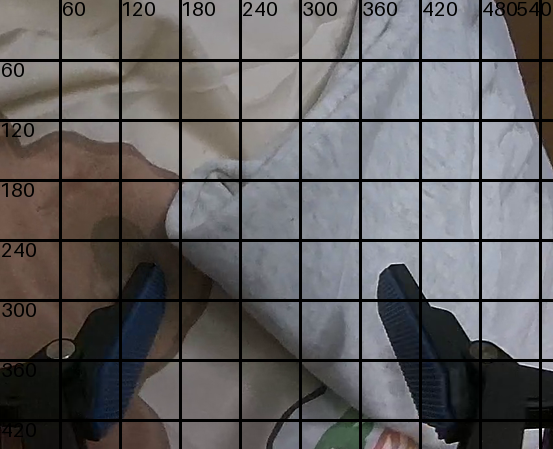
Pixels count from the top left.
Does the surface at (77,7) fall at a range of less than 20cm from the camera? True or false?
true
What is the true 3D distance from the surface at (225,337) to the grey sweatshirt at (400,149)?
11.4cm
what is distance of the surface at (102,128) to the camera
10.3cm
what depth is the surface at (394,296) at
10.9cm
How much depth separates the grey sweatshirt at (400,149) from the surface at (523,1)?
24.7cm
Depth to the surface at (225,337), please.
12.8cm
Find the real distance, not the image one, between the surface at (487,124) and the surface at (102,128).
26.5cm
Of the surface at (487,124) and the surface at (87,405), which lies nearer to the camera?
the surface at (87,405)
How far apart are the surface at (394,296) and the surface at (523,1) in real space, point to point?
55.5cm
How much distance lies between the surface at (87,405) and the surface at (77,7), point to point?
10.2cm
